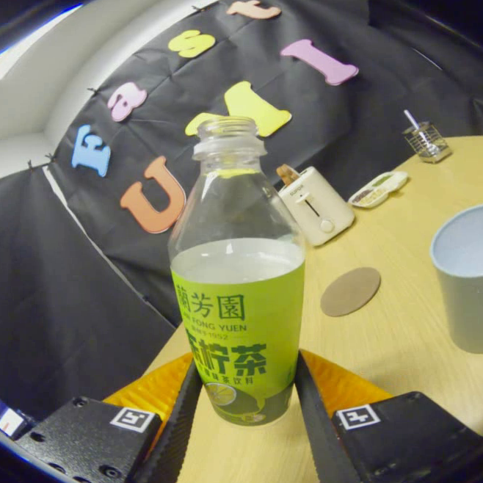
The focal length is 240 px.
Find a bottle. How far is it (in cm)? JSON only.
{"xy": [238, 241], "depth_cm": 8.9}
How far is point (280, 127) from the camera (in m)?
0.675
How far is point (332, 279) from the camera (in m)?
0.362
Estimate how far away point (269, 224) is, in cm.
9.3
